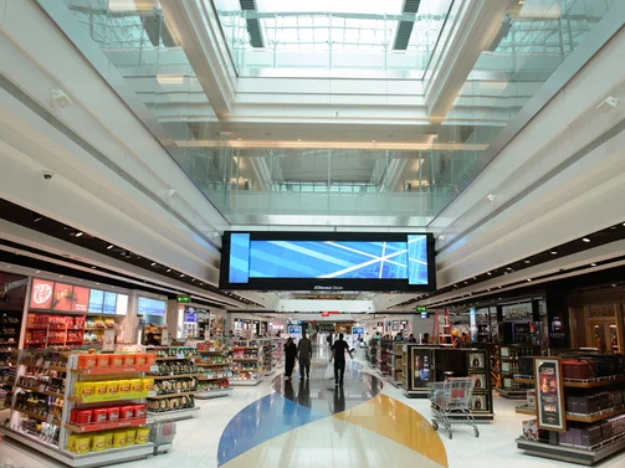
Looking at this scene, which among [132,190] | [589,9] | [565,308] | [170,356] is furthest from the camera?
[565,308]

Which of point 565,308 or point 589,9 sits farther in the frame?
point 565,308

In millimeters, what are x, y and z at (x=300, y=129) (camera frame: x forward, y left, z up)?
(14018, 364, 3130)

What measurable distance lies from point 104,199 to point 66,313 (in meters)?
8.33

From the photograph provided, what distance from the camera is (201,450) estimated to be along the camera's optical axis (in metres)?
7.27

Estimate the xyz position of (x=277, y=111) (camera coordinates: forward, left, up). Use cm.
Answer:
(1375, 101, 361)

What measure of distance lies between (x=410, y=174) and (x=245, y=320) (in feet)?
98.9

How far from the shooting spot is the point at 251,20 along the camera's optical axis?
13.8 meters

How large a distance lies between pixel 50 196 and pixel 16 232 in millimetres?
1665

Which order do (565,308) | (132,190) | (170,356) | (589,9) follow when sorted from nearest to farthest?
1. (589,9)
2. (132,190)
3. (170,356)
4. (565,308)

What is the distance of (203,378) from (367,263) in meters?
6.05

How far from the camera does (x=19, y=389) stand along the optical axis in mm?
8102

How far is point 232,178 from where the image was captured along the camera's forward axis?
12.3m

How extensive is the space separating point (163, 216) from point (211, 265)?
419 centimetres

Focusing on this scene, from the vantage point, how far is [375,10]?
45.2ft

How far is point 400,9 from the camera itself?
45.0 feet

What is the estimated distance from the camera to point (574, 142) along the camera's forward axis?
5.19 m

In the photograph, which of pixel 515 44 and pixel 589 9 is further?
pixel 515 44

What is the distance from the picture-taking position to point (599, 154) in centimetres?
459

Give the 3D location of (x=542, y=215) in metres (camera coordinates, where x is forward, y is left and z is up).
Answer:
(6.64, -3.33, 0.27)

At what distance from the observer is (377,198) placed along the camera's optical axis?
12.1m

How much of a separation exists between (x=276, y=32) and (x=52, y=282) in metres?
9.40
